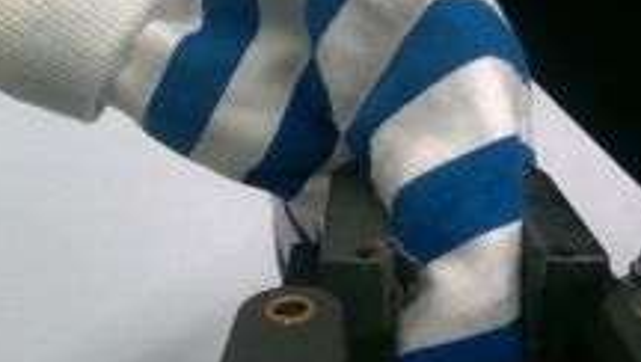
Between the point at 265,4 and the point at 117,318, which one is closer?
the point at 265,4

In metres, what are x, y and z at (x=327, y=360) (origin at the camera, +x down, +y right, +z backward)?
(0.018, 0.001, -0.064)

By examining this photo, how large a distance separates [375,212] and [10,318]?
22.3cm

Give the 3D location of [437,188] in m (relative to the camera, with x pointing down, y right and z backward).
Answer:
(0.001, 0.015, -0.083)

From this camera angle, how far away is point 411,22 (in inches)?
3.42

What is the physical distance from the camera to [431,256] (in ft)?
0.271

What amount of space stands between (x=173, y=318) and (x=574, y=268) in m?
0.238

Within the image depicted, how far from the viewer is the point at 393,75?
88 millimetres

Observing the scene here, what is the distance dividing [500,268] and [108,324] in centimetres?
23.0

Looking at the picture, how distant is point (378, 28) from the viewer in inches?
3.47

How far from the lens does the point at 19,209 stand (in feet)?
0.952

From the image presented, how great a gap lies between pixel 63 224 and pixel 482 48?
9.89 inches

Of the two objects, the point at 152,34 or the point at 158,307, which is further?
the point at 158,307

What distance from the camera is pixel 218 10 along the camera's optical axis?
0.336 feet

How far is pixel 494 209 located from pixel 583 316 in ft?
0.056

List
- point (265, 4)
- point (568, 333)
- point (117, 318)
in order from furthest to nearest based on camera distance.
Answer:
point (117, 318) > point (265, 4) > point (568, 333)

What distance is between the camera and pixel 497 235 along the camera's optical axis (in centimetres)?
8.2

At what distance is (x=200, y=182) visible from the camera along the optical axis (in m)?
0.332

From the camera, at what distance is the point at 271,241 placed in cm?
32.7

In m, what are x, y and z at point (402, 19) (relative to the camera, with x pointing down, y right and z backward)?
(-0.022, 0.011, -0.087)

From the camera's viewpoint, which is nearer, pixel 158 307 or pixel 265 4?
pixel 265 4

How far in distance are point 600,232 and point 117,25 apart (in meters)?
0.400

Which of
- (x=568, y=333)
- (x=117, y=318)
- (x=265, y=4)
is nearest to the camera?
(x=568, y=333)
